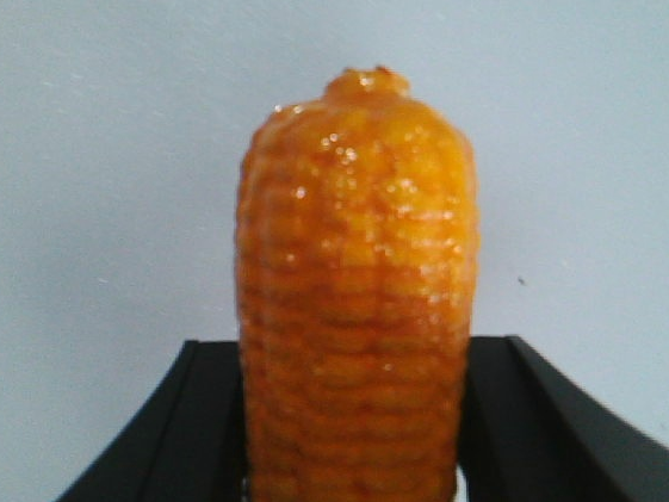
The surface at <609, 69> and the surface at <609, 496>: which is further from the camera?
surface at <609, 69>
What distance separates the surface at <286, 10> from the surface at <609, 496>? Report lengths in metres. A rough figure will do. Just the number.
0.17
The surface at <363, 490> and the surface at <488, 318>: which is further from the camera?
surface at <488, 318>
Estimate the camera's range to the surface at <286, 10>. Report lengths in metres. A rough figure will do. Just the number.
0.19
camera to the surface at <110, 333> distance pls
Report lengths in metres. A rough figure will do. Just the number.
0.19
